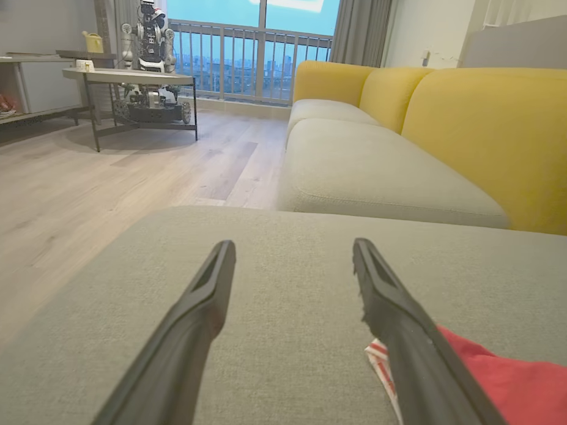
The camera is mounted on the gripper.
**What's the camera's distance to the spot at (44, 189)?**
Approx. 1388 millimeters

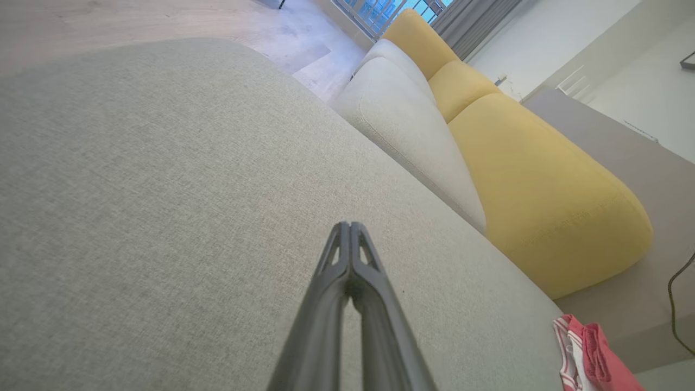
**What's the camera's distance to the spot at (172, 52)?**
Approx. 284 millimeters

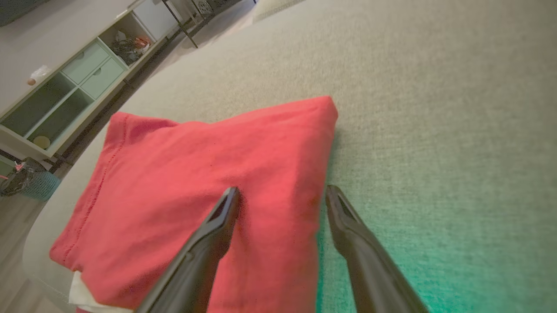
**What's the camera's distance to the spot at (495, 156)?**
Approx. 95 millimeters

